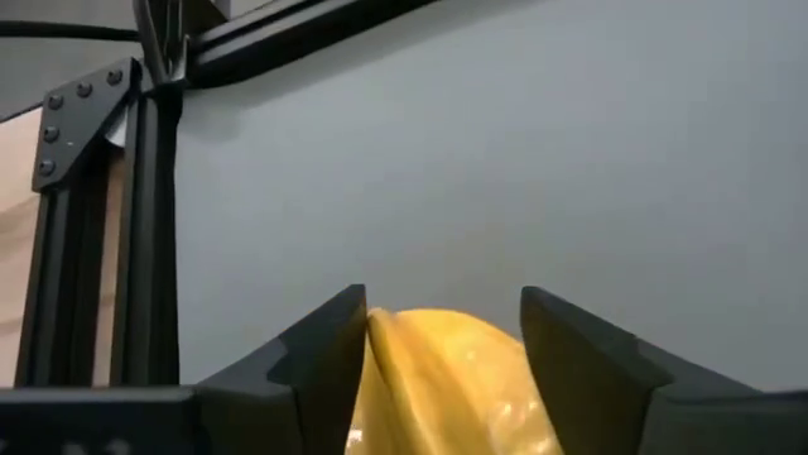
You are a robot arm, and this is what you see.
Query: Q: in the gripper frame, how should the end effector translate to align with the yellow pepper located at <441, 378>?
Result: Move 0.1 inches left and 0.5 inches down.
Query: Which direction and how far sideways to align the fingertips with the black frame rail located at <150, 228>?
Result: That's 5.0 inches left.
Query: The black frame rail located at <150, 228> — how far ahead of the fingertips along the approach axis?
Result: 3.1 inches forward.
